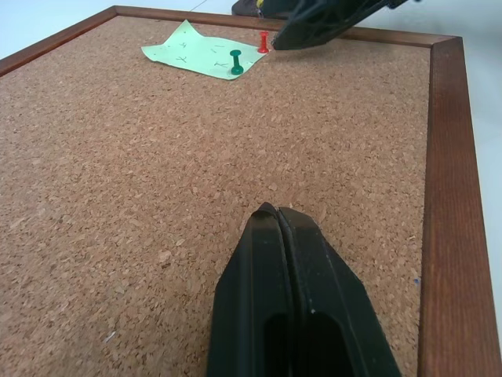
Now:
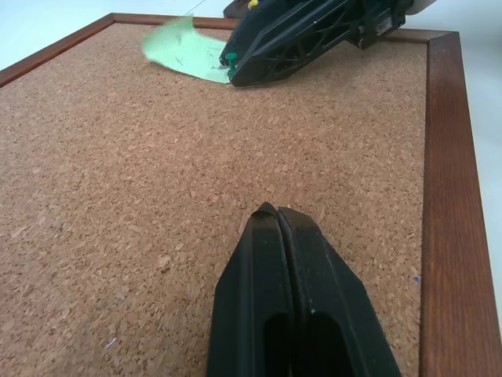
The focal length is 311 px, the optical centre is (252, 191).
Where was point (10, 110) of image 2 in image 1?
[10, 100]
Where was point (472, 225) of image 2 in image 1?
[472, 229]
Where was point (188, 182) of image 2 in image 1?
[190, 178]
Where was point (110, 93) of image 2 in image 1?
[112, 86]
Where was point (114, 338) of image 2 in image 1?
[113, 332]
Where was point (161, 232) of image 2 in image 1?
[162, 227]
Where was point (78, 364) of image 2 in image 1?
[76, 357]
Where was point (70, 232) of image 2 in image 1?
[70, 225]
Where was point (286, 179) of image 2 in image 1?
[288, 178]
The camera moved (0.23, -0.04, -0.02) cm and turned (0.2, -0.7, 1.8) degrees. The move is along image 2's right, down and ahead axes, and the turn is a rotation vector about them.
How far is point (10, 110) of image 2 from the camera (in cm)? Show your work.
In image 1: (10, 100)
Lens distortion: small
Corrected for the turn = (10, 100) rotated by (-0.2, 0.7, -1.8) degrees = (14, 110)
Disparity in x = 14 - 10 = 4 px, too small to triangulate
Estimated depth ~ 17.9 cm
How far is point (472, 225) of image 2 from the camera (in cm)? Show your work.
In image 1: (472, 229)
Lens distortion: small
Corrected for the turn = (472, 229) rotated by (-0.2, 0.7, -1.8) degrees = (479, 223)
Disparity in x = 479 - 472 = 7 px, too small to triangulate
Estimated depth ~ 10.1 cm
